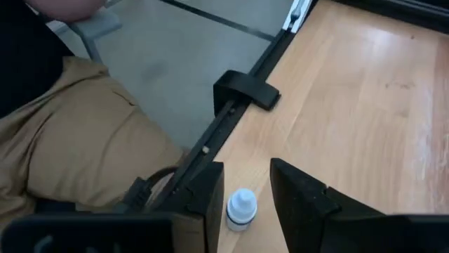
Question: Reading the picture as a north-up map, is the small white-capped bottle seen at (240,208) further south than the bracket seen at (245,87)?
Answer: Yes

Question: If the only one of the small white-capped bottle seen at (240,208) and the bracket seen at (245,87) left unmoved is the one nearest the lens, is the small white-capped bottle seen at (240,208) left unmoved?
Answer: Yes

